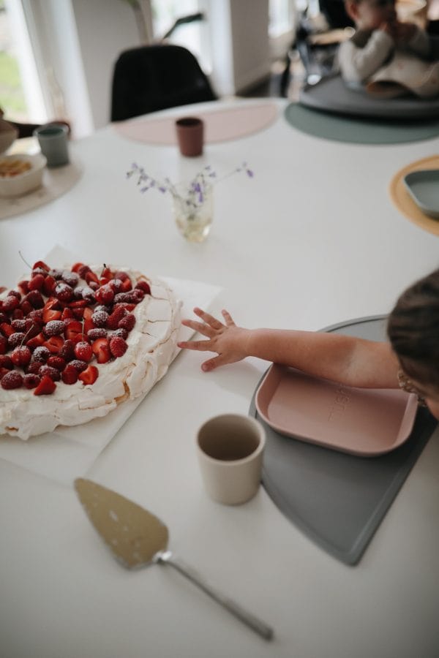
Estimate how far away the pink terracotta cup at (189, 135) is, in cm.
175.9
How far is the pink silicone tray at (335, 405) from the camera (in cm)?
89.3
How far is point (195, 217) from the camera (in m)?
1.354
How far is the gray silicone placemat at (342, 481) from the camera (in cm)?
77.7
